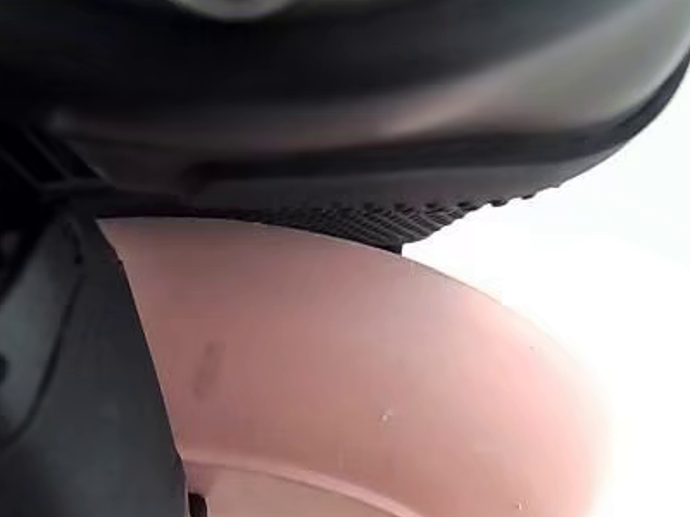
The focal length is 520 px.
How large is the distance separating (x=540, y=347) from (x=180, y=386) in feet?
0.227

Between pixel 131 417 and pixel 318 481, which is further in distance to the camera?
pixel 318 481

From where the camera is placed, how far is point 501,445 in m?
0.100

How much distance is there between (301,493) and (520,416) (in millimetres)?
51

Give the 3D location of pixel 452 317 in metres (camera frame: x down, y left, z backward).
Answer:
(0.011, -0.019, -0.097)

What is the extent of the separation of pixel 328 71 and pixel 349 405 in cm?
6.0

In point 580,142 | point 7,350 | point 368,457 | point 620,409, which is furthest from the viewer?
point 620,409

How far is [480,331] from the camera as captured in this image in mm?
99

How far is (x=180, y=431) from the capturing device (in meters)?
0.086

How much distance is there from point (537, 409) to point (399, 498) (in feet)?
0.104

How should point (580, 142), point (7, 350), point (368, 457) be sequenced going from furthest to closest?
point (368, 457) → point (580, 142) → point (7, 350)

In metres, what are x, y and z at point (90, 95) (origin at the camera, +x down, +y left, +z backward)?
(-0.015, 0.023, -0.046)

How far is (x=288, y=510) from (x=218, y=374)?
0.185ft

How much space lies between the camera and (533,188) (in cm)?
7.1

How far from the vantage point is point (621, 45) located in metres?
0.055

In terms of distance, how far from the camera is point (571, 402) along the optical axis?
0.352 ft

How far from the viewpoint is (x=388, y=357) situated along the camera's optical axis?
0.094 m

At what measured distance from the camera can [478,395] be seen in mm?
98

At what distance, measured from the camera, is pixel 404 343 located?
95 millimetres

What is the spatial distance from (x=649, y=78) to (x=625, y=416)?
39.3 cm

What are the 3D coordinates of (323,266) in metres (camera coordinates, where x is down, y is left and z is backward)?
(0.002, 0.004, -0.094)

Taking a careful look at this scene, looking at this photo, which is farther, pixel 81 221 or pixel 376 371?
pixel 376 371

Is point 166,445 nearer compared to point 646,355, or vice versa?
point 166,445
